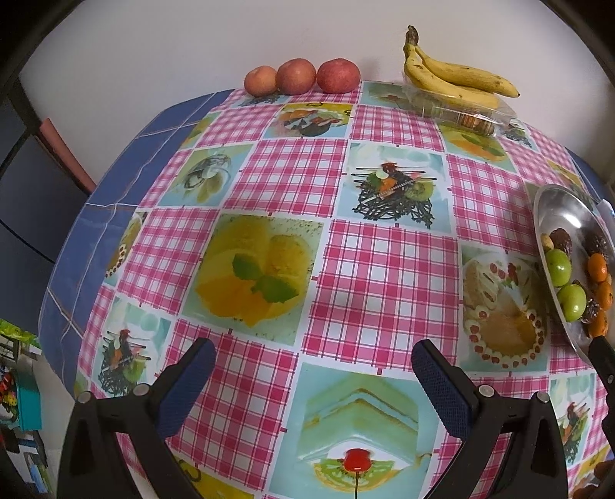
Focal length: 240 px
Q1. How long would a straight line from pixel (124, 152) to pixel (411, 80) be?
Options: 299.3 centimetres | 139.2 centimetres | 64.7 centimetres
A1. 64.7 centimetres

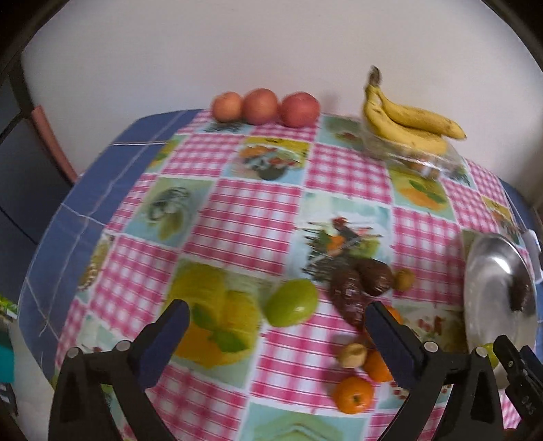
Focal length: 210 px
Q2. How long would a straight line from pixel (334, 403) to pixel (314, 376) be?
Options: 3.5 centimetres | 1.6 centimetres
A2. 3.5 centimetres

